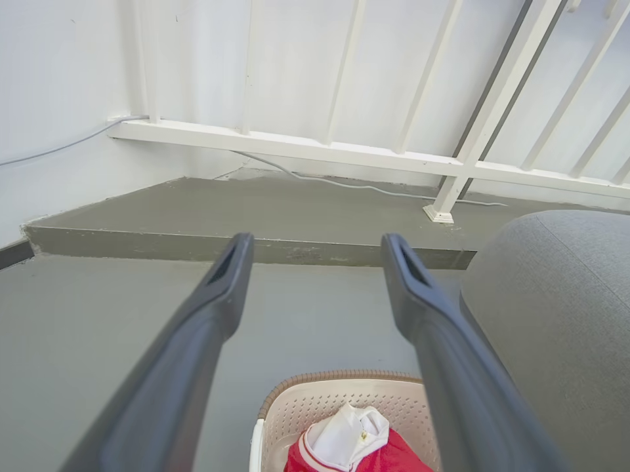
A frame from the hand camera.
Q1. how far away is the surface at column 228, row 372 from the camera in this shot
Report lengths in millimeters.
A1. The camera is 550 millimeters from the surface at column 228, row 372.

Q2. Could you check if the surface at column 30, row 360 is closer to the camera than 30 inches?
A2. Yes.

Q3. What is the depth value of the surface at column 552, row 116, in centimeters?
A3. Approximately 82.6 centimeters.

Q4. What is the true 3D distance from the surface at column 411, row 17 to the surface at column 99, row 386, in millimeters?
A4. Estimated: 1052 millimeters.

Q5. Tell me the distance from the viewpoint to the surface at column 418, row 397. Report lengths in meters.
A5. Estimated at 0.467 meters.

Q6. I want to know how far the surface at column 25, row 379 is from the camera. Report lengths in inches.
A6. Close to 18.4 inches.

